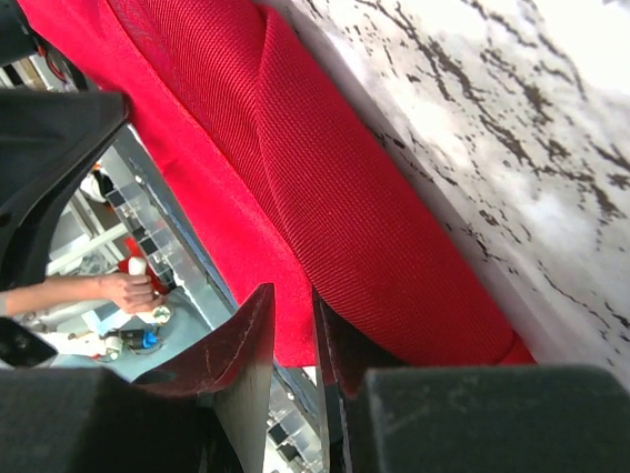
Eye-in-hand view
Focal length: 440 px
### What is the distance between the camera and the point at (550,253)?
6.1 centimetres.

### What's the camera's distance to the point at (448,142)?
6.5 centimetres.

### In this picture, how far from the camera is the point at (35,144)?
21.2 centimetres.

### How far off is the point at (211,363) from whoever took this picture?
8.2 centimetres.

